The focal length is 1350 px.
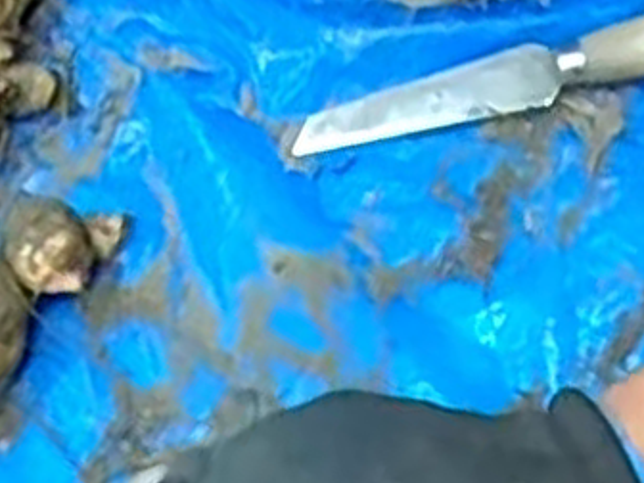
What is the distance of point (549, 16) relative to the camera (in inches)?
22.43

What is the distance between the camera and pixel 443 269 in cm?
54.5

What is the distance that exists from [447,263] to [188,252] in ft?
0.344

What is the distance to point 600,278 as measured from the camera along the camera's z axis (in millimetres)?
536

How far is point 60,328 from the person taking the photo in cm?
55.4

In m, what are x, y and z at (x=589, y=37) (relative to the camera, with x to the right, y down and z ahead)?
(0.110, -0.084, 0.548)

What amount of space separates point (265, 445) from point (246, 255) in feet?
0.746

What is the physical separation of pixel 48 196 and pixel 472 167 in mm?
172

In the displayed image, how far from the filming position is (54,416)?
54.5 centimetres

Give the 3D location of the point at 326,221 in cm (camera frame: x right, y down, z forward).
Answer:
(0.2, -0.8, 55.7)

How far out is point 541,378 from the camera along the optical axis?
524mm

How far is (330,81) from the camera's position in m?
0.574

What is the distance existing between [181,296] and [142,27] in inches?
4.84

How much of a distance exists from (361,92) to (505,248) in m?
0.091

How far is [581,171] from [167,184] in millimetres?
171

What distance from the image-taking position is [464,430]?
0.334 metres

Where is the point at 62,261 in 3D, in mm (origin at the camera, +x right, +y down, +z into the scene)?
(-98, 8, 543)

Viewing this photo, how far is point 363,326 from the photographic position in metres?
0.538
